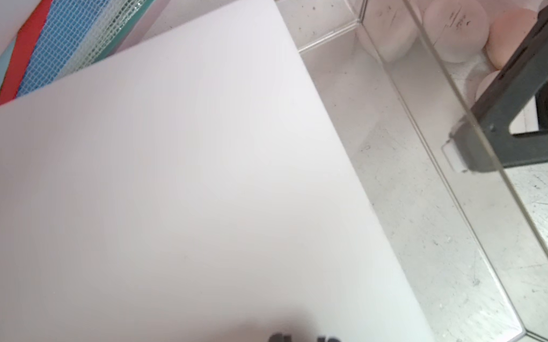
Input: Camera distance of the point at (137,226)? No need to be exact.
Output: 11cm
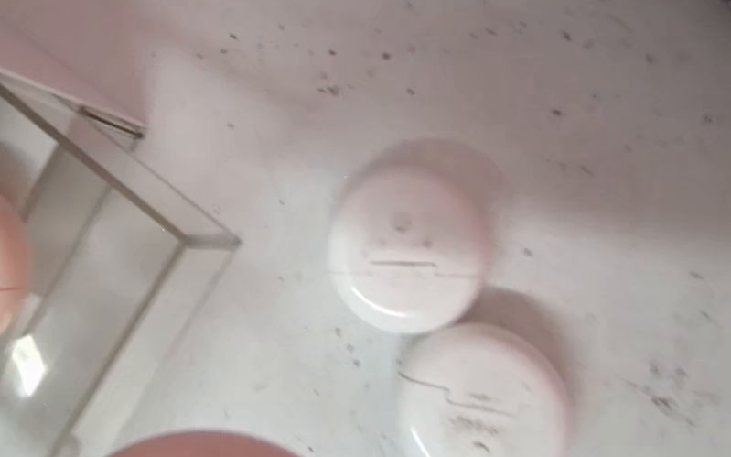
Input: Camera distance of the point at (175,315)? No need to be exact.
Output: 23cm
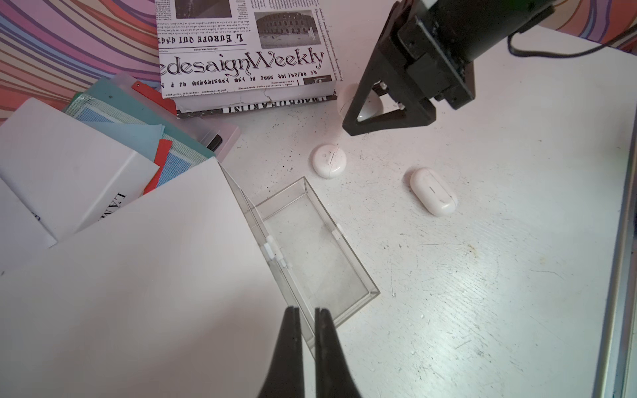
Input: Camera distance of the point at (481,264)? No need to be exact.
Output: 27cm
